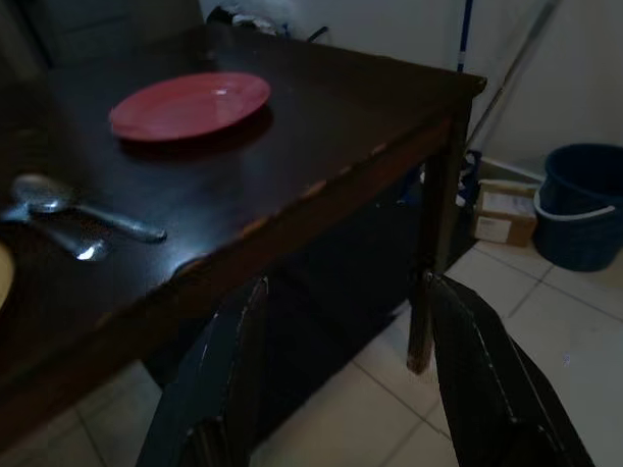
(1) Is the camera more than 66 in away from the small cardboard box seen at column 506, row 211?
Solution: No
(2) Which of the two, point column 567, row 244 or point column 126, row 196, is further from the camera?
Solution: Point column 567, row 244
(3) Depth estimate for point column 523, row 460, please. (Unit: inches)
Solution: 3 in
